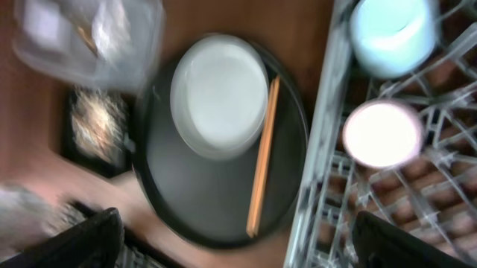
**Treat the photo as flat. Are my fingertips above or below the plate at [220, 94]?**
The fingertips appear below the plate at [220, 94] in the photo.

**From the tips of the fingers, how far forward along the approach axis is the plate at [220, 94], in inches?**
I'd say 13.2 in.

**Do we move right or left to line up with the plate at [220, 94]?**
The answer is left.

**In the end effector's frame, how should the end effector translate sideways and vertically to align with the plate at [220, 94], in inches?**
It's 1.2 in to the left and 1.6 in down in the gripper's frame.

